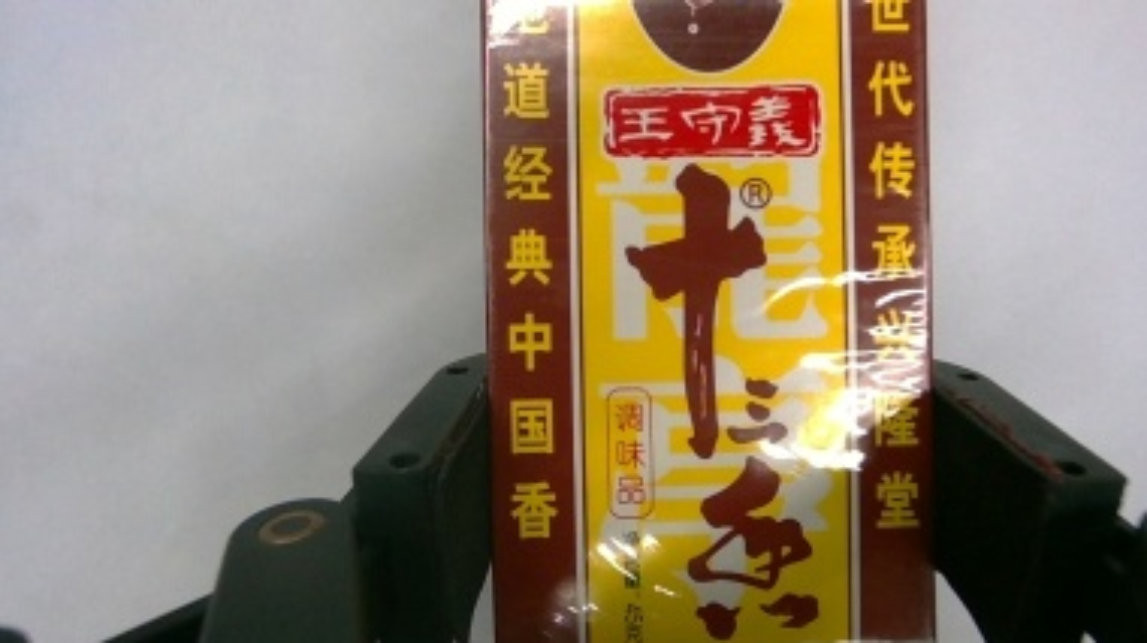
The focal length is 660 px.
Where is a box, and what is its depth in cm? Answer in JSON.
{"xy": [707, 152], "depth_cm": 7.7}
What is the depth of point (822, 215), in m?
0.078
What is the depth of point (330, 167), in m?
0.127
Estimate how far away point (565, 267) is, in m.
0.077
